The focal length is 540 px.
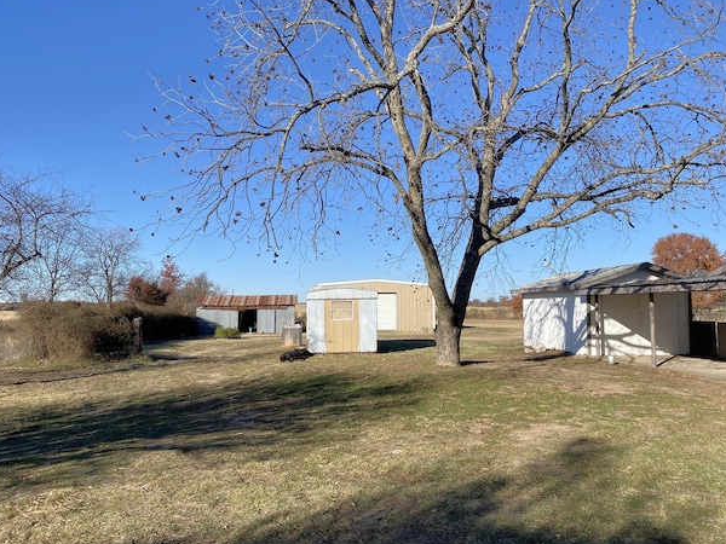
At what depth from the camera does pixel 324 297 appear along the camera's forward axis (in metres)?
19.9

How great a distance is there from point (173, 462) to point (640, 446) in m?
5.36

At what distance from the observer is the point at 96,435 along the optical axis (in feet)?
25.9

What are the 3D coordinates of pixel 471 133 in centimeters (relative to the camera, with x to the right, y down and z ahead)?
(183, -234, 907)

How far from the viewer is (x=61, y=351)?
18.6m

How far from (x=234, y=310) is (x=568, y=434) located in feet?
112

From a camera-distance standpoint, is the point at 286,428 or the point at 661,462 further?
the point at 286,428

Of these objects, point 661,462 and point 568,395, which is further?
point 568,395

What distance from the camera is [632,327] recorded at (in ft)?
55.5

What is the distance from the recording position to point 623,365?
1459 cm

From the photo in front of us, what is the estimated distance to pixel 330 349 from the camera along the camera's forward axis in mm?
19638

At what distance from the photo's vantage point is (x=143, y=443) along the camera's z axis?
23.8 ft

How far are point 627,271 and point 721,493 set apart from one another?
13488 mm

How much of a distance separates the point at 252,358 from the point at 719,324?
15377mm

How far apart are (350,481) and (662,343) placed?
603 inches

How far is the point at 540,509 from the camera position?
428 cm

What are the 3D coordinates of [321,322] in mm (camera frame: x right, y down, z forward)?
(-1535, 1851, 19680)

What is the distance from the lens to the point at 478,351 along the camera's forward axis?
791 inches

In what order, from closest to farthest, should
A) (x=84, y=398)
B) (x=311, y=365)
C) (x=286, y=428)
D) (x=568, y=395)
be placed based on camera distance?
(x=286, y=428) < (x=568, y=395) < (x=84, y=398) < (x=311, y=365)

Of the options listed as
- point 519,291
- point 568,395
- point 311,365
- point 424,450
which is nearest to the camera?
point 424,450

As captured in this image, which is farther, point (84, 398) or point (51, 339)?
point (51, 339)

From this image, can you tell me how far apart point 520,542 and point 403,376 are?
9.20 meters

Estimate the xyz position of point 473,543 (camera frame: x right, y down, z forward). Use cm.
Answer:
(77, 189, 370)
